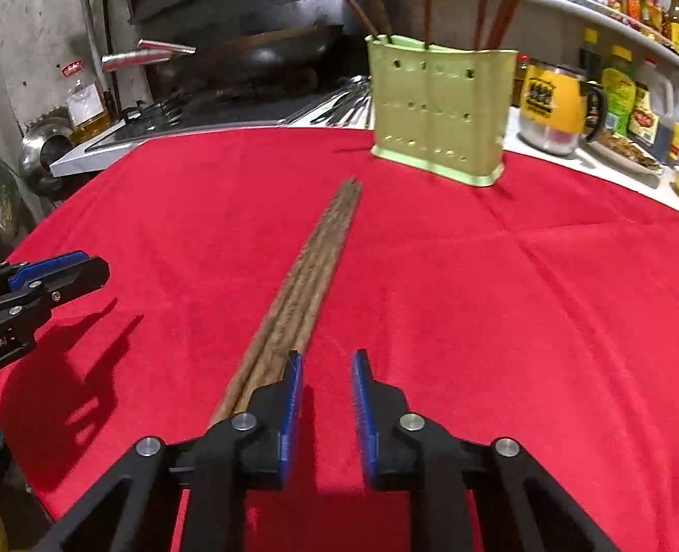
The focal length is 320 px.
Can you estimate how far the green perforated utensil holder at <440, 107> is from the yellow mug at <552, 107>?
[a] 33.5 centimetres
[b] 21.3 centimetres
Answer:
[b] 21.3 centimetres
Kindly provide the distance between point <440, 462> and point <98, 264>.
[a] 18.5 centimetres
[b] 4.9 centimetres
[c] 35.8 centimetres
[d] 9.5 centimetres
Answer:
[a] 18.5 centimetres
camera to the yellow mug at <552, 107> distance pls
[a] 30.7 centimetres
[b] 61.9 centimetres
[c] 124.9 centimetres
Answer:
[a] 30.7 centimetres
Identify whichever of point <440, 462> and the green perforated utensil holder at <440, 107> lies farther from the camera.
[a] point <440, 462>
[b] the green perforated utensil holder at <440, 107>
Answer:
[b] the green perforated utensil holder at <440, 107>
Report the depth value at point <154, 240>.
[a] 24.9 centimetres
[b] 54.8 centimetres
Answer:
[a] 24.9 centimetres
